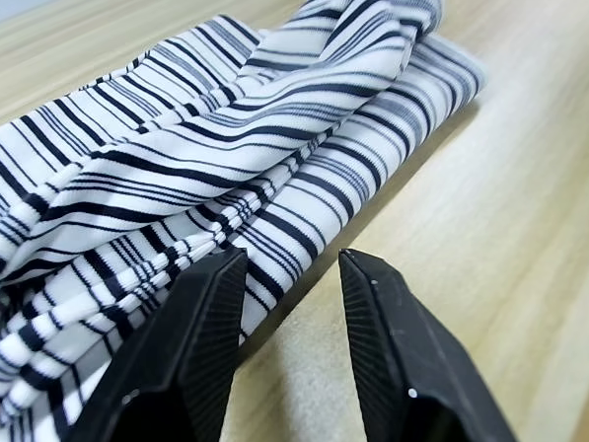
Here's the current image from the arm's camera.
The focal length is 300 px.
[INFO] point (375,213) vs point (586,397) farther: Point (375,213)
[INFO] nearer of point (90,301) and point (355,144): Point (90,301)
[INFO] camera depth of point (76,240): 0.11 meters
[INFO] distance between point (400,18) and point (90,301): 0.17 meters
